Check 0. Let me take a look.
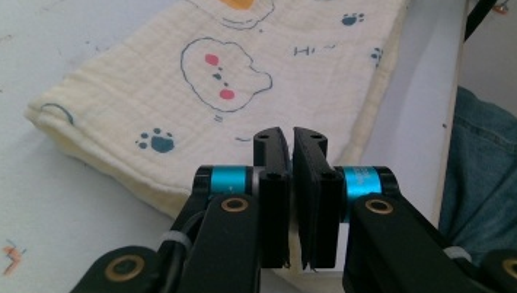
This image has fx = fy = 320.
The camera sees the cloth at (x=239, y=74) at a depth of 7.5 in.
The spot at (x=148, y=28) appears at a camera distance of 7.4 in.
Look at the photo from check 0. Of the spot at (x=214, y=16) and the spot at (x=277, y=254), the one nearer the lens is the spot at (x=277, y=254).
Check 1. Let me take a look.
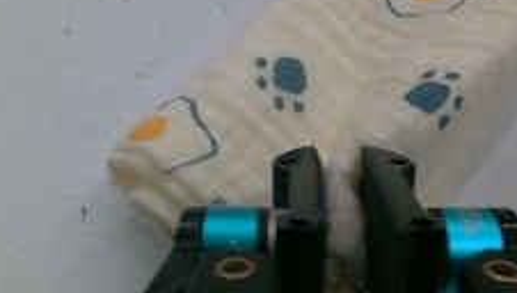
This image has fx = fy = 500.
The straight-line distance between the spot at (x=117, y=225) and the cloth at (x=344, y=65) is 2.8 in.
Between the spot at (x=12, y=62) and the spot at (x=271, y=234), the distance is 4.7 in.
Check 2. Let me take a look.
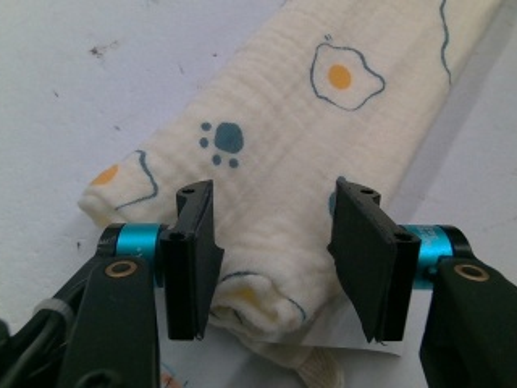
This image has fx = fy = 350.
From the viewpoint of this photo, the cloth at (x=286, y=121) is 4.8 in away.
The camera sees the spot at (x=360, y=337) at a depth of 4.2 in.
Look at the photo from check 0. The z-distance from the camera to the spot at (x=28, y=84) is 6.6 in.
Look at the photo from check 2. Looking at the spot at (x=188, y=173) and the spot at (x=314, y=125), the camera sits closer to the spot at (x=188, y=173).
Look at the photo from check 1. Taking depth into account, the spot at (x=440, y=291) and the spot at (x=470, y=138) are 2.7 in apart.
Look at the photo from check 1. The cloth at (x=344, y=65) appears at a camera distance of 5.0 in.
